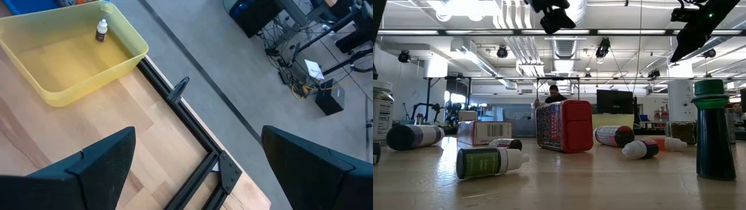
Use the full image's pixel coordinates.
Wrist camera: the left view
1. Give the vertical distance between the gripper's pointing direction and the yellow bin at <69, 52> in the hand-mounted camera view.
up: 2.4 cm
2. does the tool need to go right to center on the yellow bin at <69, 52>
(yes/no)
no
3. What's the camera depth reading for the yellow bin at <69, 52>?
roughly 33.6 cm
